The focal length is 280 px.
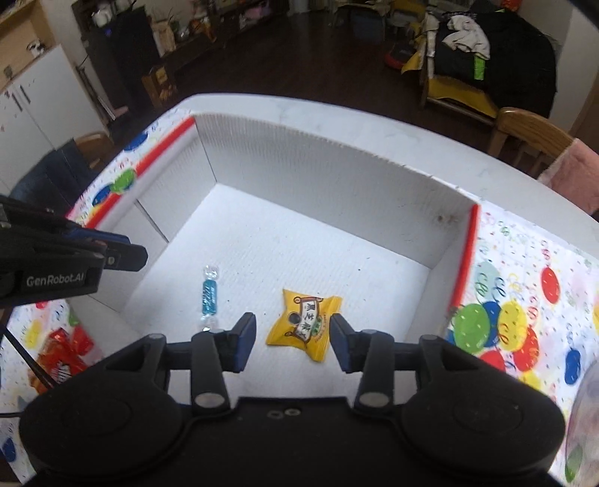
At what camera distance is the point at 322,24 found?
8.741 ft

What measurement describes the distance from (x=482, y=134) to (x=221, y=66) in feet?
7.447

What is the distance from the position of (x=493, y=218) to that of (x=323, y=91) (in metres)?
1.797

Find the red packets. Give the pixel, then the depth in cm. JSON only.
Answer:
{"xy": [64, 354], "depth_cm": 21.6}

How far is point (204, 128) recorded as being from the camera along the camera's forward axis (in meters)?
0.262

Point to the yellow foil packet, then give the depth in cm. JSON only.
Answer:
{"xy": [304, 327], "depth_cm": 22.3}

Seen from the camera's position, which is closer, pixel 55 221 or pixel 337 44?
pixel 55 221

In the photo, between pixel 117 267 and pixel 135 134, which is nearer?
pixel 117 267

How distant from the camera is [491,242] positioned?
27.1 cm

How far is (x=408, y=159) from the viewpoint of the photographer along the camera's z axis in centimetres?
34.2

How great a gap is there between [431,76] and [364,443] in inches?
73.51

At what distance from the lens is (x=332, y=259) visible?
0.909 ft

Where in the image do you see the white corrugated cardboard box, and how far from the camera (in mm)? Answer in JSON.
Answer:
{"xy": [337, 176], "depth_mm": 234}

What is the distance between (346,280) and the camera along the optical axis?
26.5 cm

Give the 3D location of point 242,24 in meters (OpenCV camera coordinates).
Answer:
(-0.598, -2.664, 2.366)

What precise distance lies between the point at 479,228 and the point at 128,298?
0.416 metres

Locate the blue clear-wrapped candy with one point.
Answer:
(210,296)

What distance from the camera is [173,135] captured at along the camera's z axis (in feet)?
0.793

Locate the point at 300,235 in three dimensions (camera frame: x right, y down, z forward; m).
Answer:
(0.007, -0.021, 0.293)

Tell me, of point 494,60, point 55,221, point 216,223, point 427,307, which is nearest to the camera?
point 55,221

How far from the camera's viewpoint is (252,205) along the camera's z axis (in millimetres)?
318
